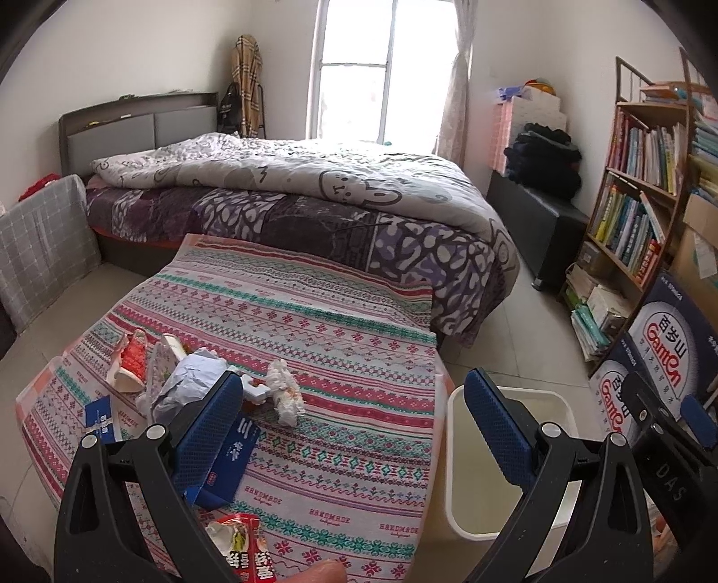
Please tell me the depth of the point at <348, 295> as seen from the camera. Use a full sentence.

From where the picture was taken, the point at <348, 295> is about 50.7 centimeters away.

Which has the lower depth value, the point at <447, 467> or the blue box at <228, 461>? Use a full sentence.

Looking at the point at <447, 467> and the blue box at <228, 461>, the camera sits closer to the blue box at <228, 461>.

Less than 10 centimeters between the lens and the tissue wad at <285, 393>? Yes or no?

no

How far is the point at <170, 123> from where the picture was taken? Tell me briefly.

The point at <170, 123> sits 143.5 centimeters from the camera.

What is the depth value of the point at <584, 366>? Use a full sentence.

Measured from the camera, the point at <584, 366> is 72.7 centimeters away.

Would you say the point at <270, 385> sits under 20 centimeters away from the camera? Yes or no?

no

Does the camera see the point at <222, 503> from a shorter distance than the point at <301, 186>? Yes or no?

yes

